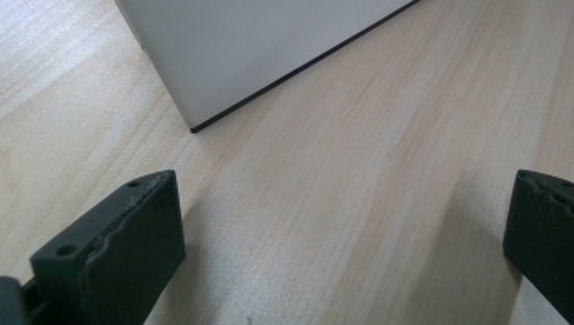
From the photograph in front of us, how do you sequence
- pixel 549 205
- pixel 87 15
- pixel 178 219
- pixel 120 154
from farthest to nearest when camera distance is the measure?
pixel 87 15, pixel 120 154, pixel 178 219, pixel 549 205

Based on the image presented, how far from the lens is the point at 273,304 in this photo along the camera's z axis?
0.093 metres

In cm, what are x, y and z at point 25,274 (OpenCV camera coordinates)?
(-7.0, 3.0, 10.0)

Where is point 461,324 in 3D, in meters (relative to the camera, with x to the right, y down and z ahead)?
(0.044, 0.041, 0.088)

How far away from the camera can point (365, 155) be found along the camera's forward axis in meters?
0.112

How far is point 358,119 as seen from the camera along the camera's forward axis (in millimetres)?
119

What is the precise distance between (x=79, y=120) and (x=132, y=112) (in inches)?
0.69

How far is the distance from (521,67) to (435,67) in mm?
32

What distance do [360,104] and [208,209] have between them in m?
0.060

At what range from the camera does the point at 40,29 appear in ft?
0.475

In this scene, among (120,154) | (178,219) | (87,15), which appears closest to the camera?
(178,219)

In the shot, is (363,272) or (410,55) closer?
(363,272)

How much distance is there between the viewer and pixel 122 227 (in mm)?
69

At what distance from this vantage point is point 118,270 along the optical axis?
0.067m

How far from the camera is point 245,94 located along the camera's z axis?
0.403 feet

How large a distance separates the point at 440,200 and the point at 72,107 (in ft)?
0.405

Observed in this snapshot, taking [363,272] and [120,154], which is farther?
[120,154]

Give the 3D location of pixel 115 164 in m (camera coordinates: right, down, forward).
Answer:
(-0.053, 0.001, 0.115)

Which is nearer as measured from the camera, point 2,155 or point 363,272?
point 363,272

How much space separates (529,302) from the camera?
89 millimetres

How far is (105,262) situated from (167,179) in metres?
0.025

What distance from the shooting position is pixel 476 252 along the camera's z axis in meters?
0.096

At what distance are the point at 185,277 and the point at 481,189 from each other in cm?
8.8
